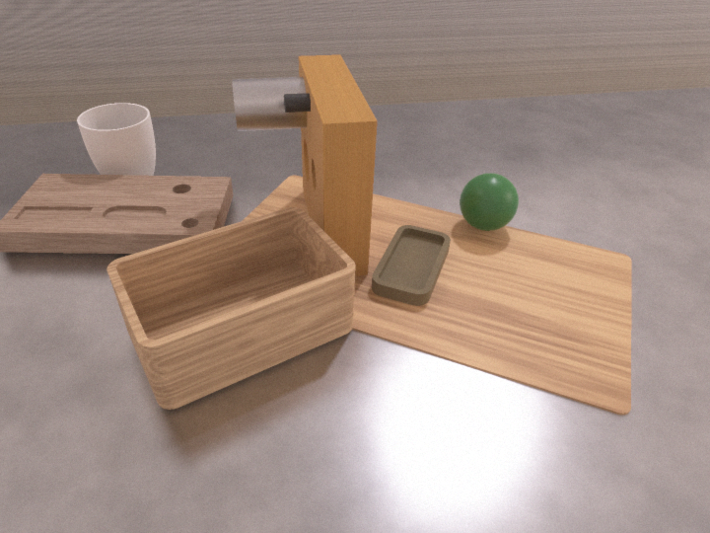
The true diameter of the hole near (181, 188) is 2 cm.
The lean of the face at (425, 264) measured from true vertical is 90 deg.
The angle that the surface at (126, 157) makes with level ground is 85 deg.
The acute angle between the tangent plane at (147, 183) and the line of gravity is 90 deg.
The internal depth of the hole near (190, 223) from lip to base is 1 cm.
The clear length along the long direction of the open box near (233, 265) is 15 cm.
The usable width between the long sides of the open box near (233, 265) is 9 cm.
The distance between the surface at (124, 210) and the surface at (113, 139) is 9 cm.
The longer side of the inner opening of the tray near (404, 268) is 9 cm.
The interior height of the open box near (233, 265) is 6 cm.
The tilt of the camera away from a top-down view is 51 deg.
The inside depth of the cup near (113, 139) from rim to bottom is 7 cm.
